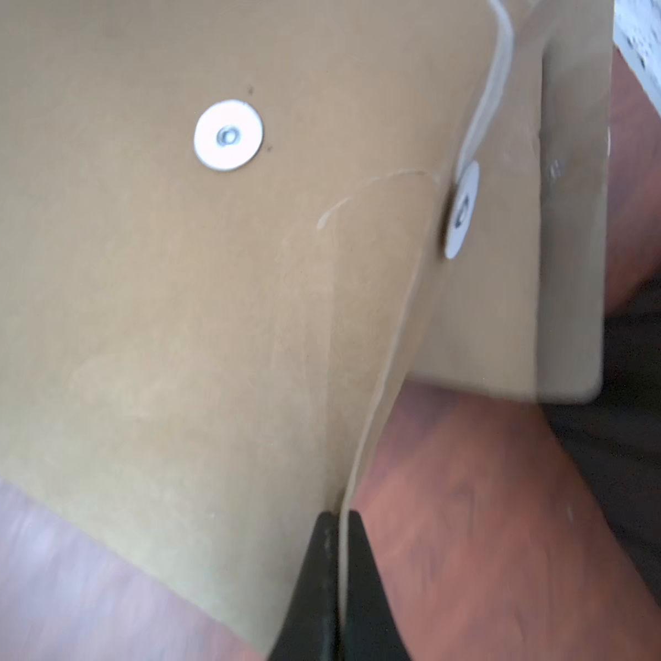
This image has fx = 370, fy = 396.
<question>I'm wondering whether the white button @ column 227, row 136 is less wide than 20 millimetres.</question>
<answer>Nope.</answer>
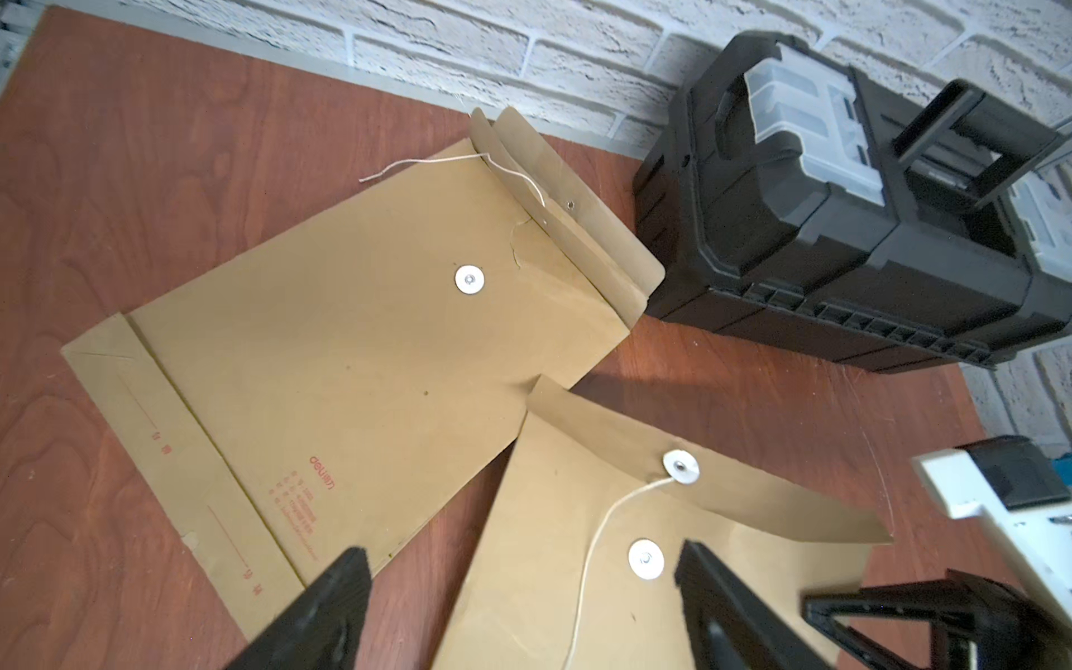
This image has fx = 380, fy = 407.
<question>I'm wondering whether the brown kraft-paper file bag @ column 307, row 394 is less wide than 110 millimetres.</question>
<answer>Nope.</answer>
